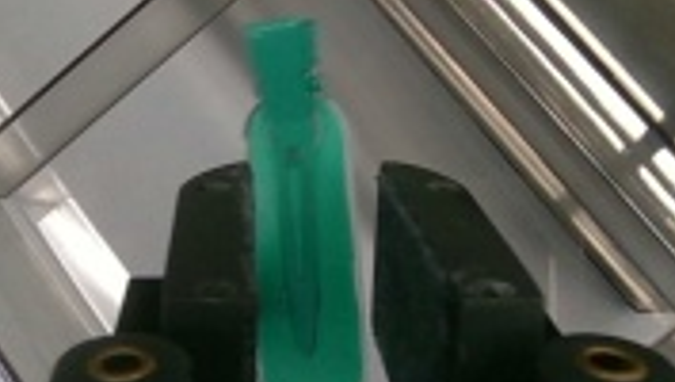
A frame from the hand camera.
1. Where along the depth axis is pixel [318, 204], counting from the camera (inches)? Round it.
4 in
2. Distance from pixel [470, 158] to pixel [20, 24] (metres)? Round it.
0.11 m
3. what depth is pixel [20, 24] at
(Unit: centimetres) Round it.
19 cm
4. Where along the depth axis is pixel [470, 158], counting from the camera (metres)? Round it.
0.18 m
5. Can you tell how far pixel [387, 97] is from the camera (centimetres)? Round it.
19 cm
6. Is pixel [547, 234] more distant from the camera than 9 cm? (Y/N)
Y
